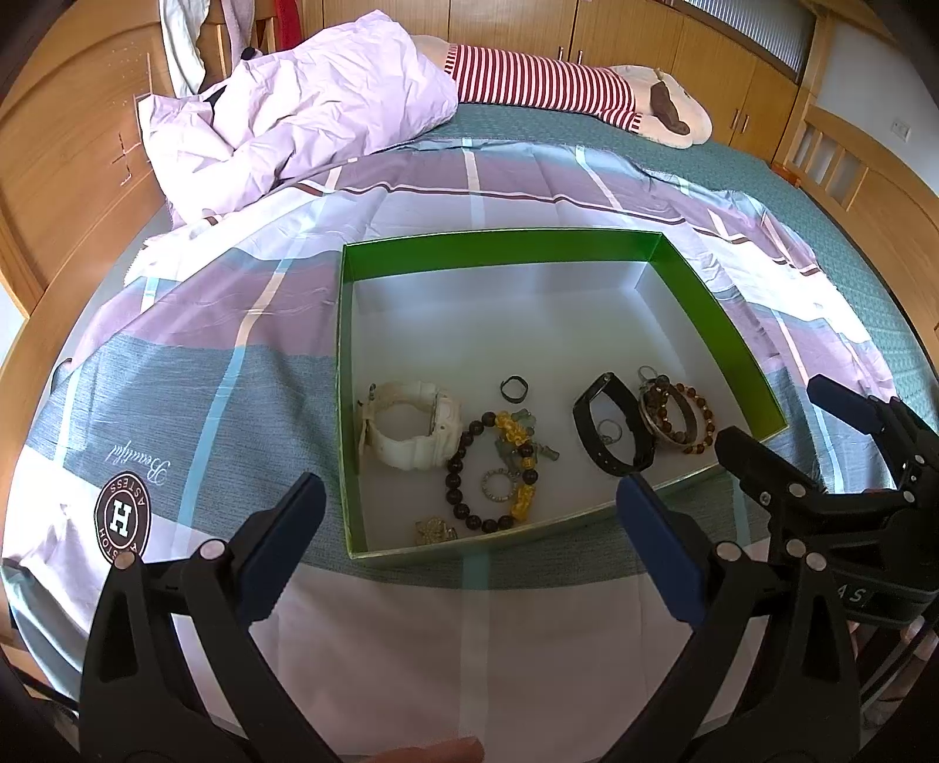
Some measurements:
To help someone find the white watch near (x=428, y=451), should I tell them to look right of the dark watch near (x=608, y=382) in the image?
No
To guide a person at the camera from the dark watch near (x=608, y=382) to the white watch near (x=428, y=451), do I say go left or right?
Left
